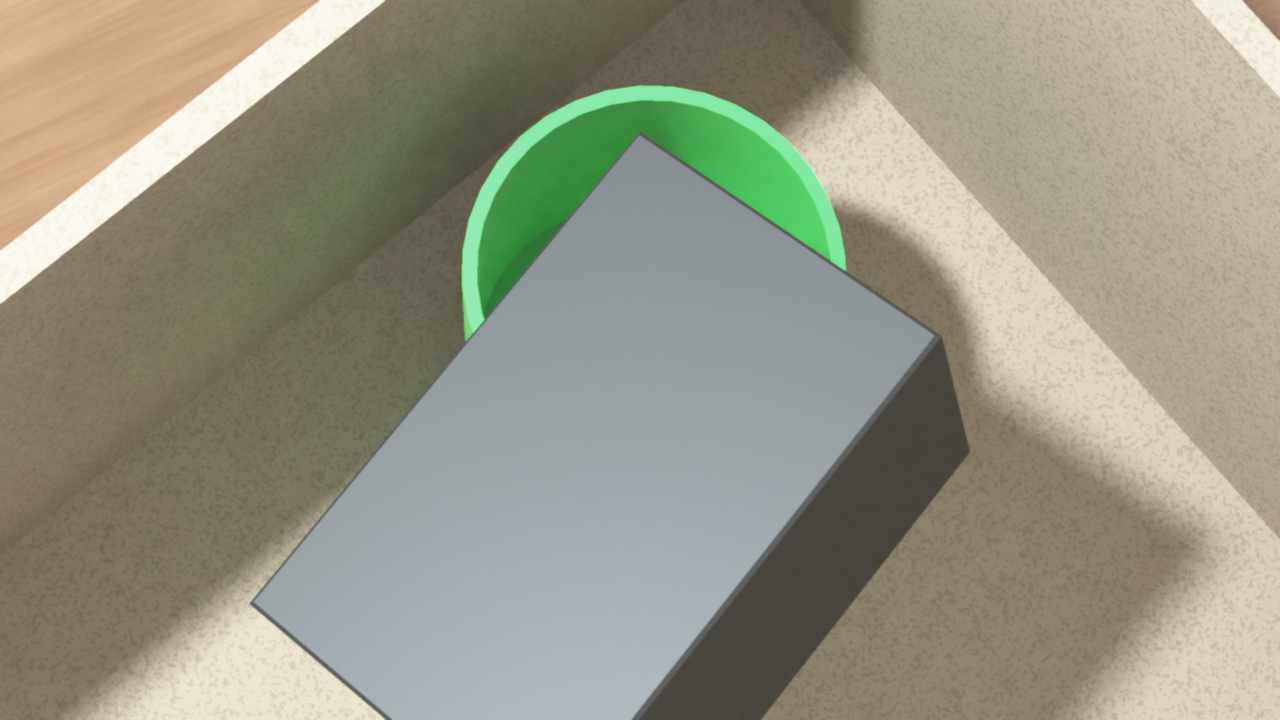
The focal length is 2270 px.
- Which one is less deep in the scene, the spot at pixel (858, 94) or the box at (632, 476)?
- the box at (632, 476)
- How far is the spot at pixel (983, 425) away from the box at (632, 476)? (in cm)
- 20.4cm
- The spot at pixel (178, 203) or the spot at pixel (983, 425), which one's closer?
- the spot at pixel (178, 203)
